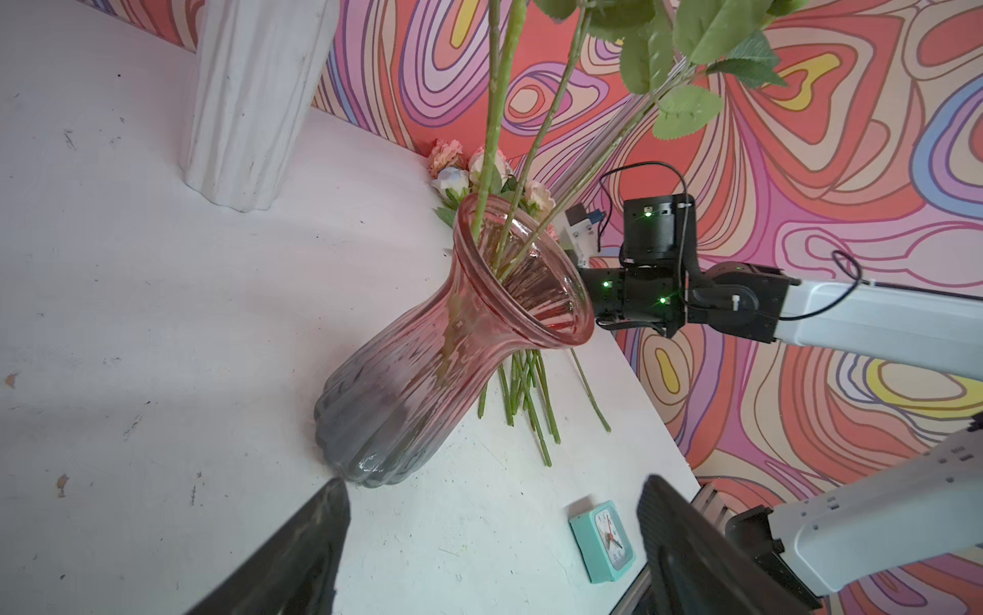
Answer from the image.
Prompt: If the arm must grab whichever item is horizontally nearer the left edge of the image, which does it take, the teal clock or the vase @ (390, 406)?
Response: The vase.

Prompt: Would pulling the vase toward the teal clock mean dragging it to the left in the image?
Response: No.

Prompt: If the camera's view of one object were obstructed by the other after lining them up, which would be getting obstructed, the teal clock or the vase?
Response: The teal clock.

